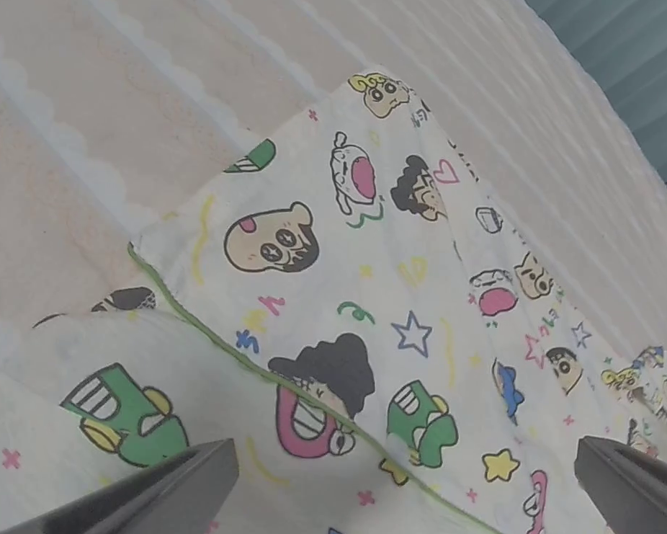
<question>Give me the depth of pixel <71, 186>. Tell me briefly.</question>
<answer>Depth: 6.0 inches.</answer>
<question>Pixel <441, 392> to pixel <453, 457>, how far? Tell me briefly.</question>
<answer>About 1.5 inches, straight-line.</answer>
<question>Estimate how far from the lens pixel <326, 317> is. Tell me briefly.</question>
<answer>Looks like 7.2 inches.</answer>
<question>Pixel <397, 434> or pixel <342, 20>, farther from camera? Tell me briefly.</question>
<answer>Farther: pixel <342, 20></answer>
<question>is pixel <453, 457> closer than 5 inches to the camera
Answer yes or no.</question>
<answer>No</answer>
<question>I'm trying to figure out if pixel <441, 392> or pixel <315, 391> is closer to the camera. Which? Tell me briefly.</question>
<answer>Looks like pixel <315, 391>.</answer>
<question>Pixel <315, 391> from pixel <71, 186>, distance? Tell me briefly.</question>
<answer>Best guess: 5.6 inches.</answer>
